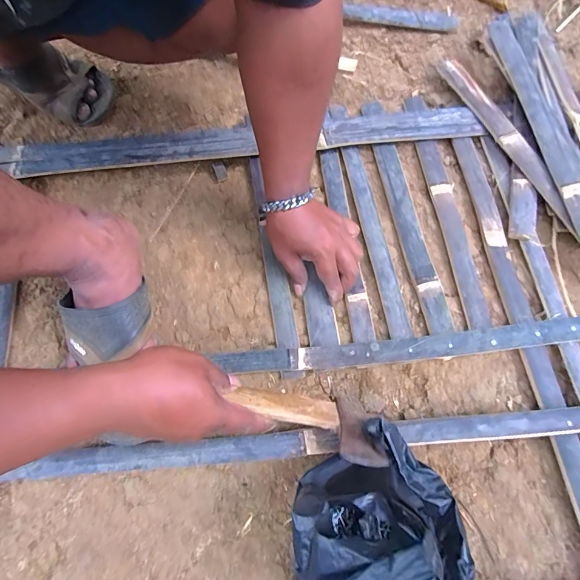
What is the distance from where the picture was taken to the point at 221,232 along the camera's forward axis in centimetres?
53.9

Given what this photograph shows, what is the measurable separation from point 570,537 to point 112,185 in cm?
71.2

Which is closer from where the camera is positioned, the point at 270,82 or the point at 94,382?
the point at 94,382

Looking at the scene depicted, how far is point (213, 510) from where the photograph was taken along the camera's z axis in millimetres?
424

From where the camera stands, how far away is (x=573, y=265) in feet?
1.688

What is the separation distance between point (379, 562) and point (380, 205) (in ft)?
1.392

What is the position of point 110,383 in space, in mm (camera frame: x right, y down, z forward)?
(-135, 69, 284)

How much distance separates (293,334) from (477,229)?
0.962 ft

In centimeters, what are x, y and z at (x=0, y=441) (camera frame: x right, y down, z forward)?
(-17.8, 9.3, 23.1)

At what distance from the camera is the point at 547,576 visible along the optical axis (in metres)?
0.408

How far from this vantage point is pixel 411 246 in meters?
0.519

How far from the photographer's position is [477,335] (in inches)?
18.42

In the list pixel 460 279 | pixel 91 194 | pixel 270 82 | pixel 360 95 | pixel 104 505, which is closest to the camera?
pixel 270 82

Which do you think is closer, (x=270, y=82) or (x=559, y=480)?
(x=270, y=82)

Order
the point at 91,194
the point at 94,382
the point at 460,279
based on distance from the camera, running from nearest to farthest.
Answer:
the point at 94,382 < the point at 460,279 < the point at 91,194

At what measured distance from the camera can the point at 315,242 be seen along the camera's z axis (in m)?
0.445

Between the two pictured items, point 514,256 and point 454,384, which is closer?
point 454,384

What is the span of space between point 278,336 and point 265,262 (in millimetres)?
102

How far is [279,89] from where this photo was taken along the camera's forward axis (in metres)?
0.337

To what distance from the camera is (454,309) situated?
19.48 inches

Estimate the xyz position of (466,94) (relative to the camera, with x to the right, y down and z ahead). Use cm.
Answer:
(26.8, -29.8, 58.5)

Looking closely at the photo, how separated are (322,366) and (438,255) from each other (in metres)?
0.223

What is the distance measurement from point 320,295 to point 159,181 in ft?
0.995
